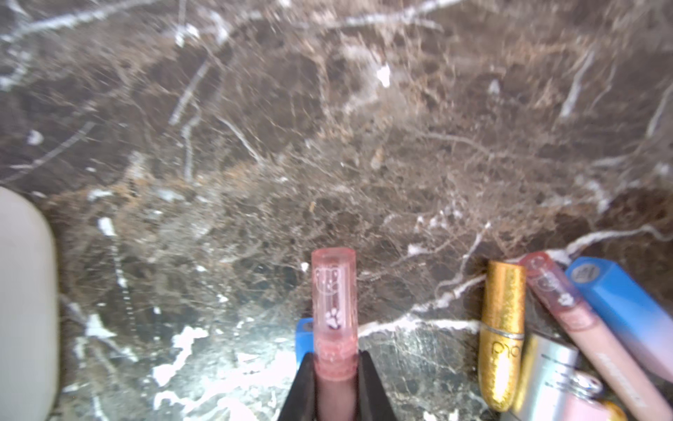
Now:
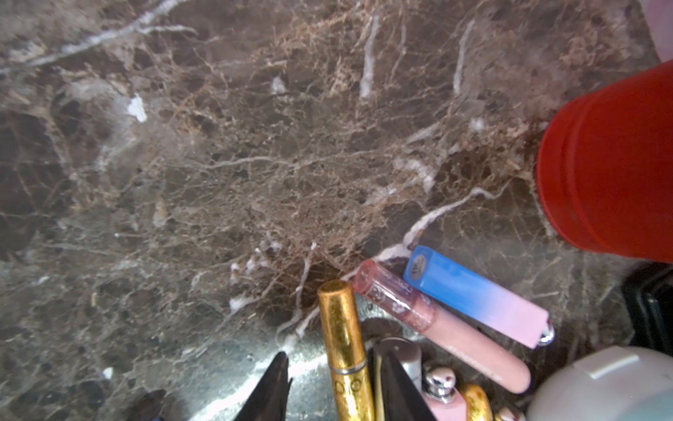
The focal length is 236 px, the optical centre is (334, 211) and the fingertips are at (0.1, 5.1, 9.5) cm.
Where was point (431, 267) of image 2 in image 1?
[606, 277]
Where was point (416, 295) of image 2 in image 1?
[581, 297]
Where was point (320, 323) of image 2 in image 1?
[481, 290]
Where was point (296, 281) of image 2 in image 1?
[465, 249]
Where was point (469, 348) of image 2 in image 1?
[621, 364]
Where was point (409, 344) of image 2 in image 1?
[557, 339]
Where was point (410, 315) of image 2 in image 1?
[574, 312]
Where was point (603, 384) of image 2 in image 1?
out of view
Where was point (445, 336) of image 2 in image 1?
[600, 343]
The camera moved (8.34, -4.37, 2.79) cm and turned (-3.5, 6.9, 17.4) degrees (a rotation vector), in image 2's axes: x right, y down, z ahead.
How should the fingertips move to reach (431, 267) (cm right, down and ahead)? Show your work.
In image 1: (606, 277)
Lens distortion: small
Corrected for the turn = (606, 277) rotated by (3.5, -6.9, -17.4) degrees = (551, 185)
Parallax in x = 551 - 431 = 120 px
Pixels from centre = 551 - 334 = 217 px
Depth = (focal length * move right - pixels from centre * move ahead) / parallax = (236 * 8.34 - 217 * 2.79) / 120 = (1968.24 - 605.43) / 120 = 1362.81 / 120 = 11.4 cm
Right of the camera: about 4.7 cm
Down from the camera: about 2.5 cm
Offset = (right, down, depth) - fingertips = (4.7, 2.5, 11.4) - (0.1, 5.1, 9.5) = (4.6, -2.6, 1.9) cm
Between the fingers? no
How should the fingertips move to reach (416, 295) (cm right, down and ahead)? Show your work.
In image 1: (581, 297)
Lens distortion: small
Corrected for the turn = (581, 297) rotated by (3.5, -6.9, -17.4) degrees = (536, 209)
Parallax in x = 536 - 416 = 120 px
Pixels from centre = 536 - 334 = 202 px
Depth = (focal length * move right - pixels from centre * move ahead) / parallax = (236 * 8.34 - 202 * 2.79) / 120 = (1968.24 - 563.58) / 120 = 1404.66 / 120 = 11.7 cm
Right of the camera: about 4.1 cm
Down from the camera: about 3.9 cm
Offset = (right, down, depth) - fingertips = (4.1, 3.9, 11.7) - (0.1, 5.1, 9.5) = (4.0, -1.2, 2.2) cm
Between the fingers? no
